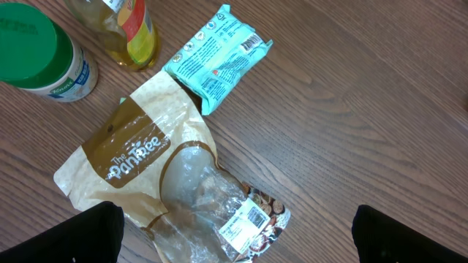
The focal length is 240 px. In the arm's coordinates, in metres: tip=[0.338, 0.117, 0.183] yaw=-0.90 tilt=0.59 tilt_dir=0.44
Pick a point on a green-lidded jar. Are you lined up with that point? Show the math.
Green-lidded jar: at (47, 66)
Spot straight below the gripper: (211, 180)
Error right in the image ≈ -0.139 m
Error up in the image ≈ 0.097 m
Image right, in the arm's axes = (cos(yaw), sin(yaw)) = (cos(-0.90), sin(-0.90)) = (0.622, -0.783)
Image up, in the arm's axes = (-sin(yaw), cos(yaw)) = (0.783, 0.622)
Move = error right × image right + error up × image up = -0.139 × (0.622, -0.783) + 0.097 × (0.783, 0.622) = (-0.011, 0.169) m
Goal = tip + move = (0.338, 0.117) + (-0.011, 0.169) = (0.327, 0.286) m
Length of the move = √((-0.011)² + 0.169²) = 0.169 m
Lined up (within 0.02 m)? 0.169 ≥ 0.02, so no
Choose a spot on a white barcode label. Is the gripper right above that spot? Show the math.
White barcode label: at (249, 220)
Spot straight below the gripper: (211, 180)
Error right in the image ≈ 0.042 m
Error up in the image ≈ -0.042 m
Image right, in the arm's axes = (cos(yaw), sin(yaw)) = (cos(-0.90), sin(-0.90)) = (0.622, -0.783)
Image up, in the arm's axes = (-sin(yaw), cos(yaw)) = (0.783, 0.622)
Move = error right × image right + error up × image up = 0.042 × (0.622, -0.783) + (-0.042) × (0.783, 0.622) = (-0.007, -0.059) m
Goal = tip + move = (0.338, 0.117) + (-0.007, -0.059) = (0.331, 0.058) m
Length of the move = √((-0.007)² + (-0.059)²) = 0.059 m
Lined up (within 0.02 m)? 0.059 ≥ 0.02, so no
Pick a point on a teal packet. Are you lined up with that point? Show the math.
Teal packet: at (210, 64)
Spot straight below the gripper: (211, 180)
Error right in the image ≈ -0.003 m
Error up in the image ≈ 0.130 m
Image right, in the arm's axes = (cos(yaw), sin(yaw)) = (cos(-0.90), sin(-0.90)) = (0.622, -0.783)
Image up, in the arm's axes = (-sin(yaw), cos(yaw)) = (0.783, 0.622)
Move = error right × image right + error up × image up = -0.003 × (0.622, -0.783) + 0.130 × (0.783, 0.622) = (0.100, 0.083) m
Goal = tip + move = (0.338, 0.117) + (0.100, 0.083) = (0.438, 0.200) m
Length of the move = √(0.100² + 0.083²) = 0.130 m
Lined up (within 0.02 m)? 0.130 ≥ 0.02, so no
